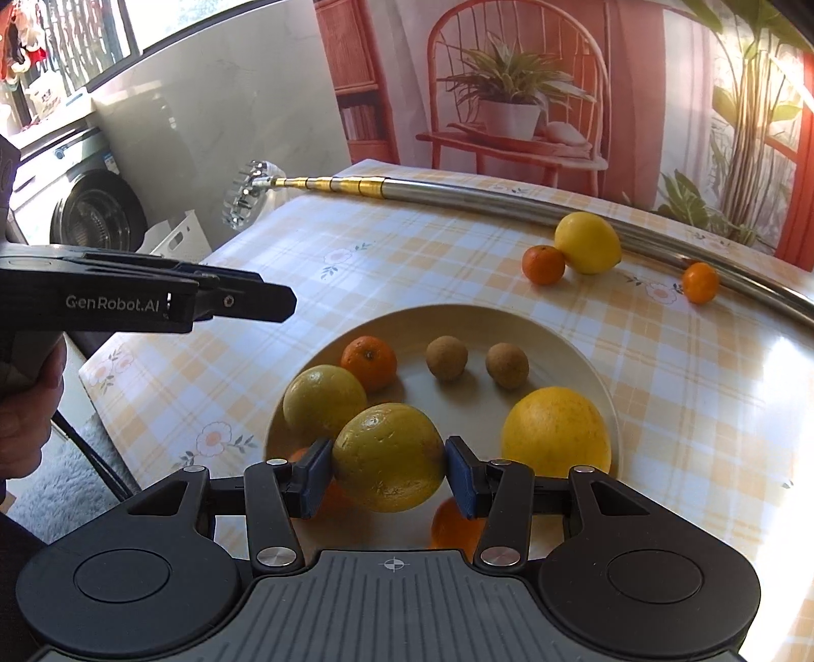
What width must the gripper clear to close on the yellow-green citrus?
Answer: That'd be about 3.7 cm.
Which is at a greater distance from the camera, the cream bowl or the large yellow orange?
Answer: I think the cream bowl.
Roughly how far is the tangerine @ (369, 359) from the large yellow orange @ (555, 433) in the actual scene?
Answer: Somewhere around 12.2 cm.
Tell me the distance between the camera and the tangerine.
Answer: About 23.6 cm from the camera.
